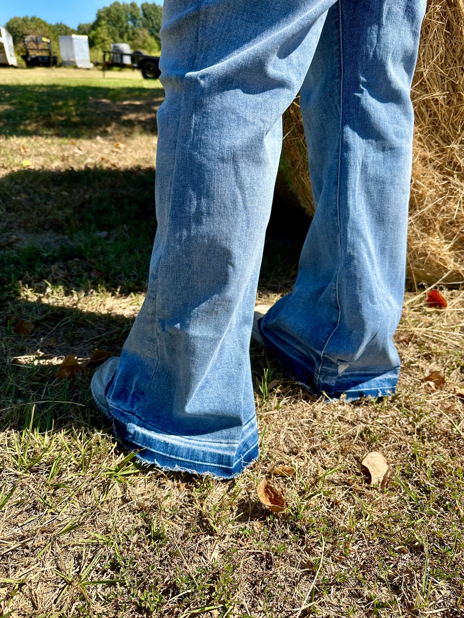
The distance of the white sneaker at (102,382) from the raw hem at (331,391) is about 29 centimeters.
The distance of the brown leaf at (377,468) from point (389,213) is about 30 centimeters.
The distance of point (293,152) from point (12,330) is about 53 centimeters.
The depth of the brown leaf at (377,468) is 73 centimeters.
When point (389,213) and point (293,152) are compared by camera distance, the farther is point (293,152).
